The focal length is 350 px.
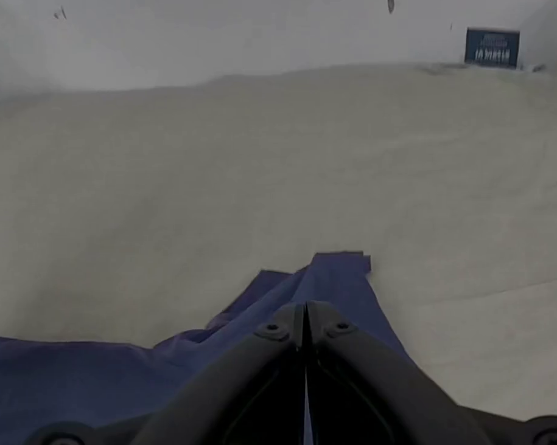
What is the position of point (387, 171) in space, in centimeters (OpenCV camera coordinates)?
(14.7, -6.6, 44.8)

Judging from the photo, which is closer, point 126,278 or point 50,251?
point 126,278

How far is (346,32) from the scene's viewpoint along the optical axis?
785mm

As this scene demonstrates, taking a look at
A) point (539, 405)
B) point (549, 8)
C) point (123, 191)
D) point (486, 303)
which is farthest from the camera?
point (549, 8)

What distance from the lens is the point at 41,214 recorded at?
45.3 cm

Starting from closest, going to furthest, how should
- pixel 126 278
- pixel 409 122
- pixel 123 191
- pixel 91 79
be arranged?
pixel 126 278 → pixel 123 191 → pixel 409 122 → pixel 91 79

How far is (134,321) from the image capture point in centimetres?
31.5

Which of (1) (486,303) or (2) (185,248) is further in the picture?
(2) (185,248)

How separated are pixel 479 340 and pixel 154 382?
27.4 centimetres

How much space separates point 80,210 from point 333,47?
0.717m

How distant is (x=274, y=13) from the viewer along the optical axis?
770 mm

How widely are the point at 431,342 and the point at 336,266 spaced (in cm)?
11.2

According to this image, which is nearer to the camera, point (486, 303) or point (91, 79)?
point (486, 303)

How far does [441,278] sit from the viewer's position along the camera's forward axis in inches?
12.27

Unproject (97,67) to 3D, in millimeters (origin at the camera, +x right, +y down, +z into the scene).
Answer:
(-574, -451, 908)

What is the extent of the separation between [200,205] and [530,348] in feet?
1.295

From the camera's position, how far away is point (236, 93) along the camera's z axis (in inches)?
28.77

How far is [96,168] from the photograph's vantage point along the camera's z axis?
0.540m

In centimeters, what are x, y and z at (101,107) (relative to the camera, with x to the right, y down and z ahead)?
(-45.5, -27.2, 77.6)

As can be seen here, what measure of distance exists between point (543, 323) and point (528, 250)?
93mm

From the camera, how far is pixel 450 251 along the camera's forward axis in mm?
333

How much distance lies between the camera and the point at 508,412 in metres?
0.208

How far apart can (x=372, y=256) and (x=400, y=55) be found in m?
0.703
